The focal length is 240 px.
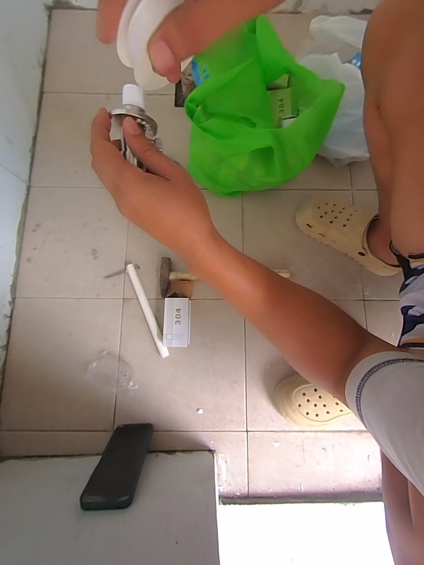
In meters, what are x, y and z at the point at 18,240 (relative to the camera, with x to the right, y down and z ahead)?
(-0.481, -0.104, 0.594)

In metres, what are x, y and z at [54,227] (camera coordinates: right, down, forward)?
(-0.409, -0.144, 0.617)

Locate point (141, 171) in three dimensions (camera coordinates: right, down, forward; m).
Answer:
(-0.064, -0.100, 0.214)

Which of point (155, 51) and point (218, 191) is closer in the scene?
point (155, 51)

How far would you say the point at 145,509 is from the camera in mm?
372

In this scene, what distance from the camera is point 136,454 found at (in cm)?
45.9

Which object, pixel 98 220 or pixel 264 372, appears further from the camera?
pixel 98 220

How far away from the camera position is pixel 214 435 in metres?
0.532

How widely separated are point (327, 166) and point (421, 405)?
0.637 m

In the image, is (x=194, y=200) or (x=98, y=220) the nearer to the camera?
(x=194, y=200)

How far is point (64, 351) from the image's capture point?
0.551 m

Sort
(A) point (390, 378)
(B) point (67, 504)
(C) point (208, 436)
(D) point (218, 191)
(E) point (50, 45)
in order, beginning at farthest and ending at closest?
(E) point (50, 45)
(D) point (218, 191)
(C) point (208, 436)
(B) point (67, 504)
(A) point (390, 378)

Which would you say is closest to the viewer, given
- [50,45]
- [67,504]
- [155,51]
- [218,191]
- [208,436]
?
[155,51]

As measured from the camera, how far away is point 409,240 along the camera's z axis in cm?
37.9

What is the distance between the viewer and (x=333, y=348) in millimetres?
266

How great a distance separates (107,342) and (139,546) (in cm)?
35.8

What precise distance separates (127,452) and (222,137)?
64.9 centimetres

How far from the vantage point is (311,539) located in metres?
0.551

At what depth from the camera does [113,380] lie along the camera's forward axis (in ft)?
1.771

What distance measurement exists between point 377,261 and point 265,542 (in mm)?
642

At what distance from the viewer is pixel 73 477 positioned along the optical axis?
0.457 meters

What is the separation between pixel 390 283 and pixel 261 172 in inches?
16.53

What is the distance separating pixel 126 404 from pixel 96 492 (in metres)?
0.166
